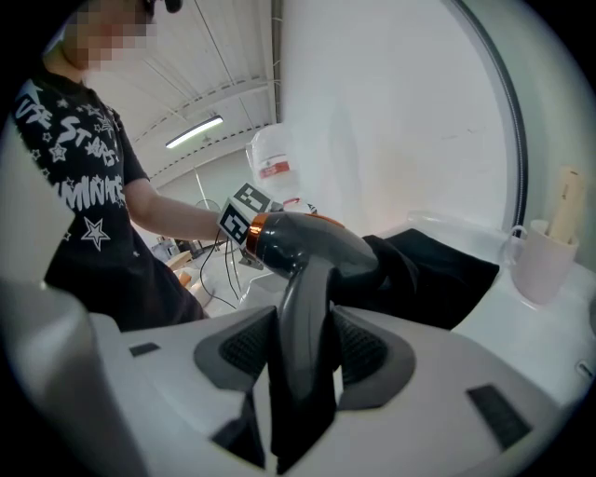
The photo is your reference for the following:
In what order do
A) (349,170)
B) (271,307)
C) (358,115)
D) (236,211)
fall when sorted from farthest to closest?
(349,170) > (358,115) > (236,211) > (271,307)

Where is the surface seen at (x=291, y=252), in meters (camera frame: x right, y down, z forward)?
(-0.008, 0.013, 0.116)

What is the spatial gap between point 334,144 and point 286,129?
0.30 meters

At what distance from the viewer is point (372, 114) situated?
378 millimetres

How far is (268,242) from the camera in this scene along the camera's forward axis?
0.12 metres

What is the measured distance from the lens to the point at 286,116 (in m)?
1.80

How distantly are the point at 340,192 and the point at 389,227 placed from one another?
458 mm

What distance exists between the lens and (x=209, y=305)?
1297 mm

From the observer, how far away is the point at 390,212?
48.5 cm

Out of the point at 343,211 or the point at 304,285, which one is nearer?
the point at 304,285

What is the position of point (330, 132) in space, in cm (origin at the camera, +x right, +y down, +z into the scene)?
(18.2, -63.8, 73.8)

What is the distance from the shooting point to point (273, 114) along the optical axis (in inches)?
92.70

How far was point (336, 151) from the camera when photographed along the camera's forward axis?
748 mm

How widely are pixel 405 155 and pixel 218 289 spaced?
215.1cm

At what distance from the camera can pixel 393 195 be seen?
0.44 m

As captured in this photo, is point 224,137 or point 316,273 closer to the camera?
point 316,273

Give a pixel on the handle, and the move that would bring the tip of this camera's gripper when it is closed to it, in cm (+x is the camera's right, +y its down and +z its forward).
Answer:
(304,318), offset (0.9, 0.4, -1.7)

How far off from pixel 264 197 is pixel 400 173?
43.2 cm
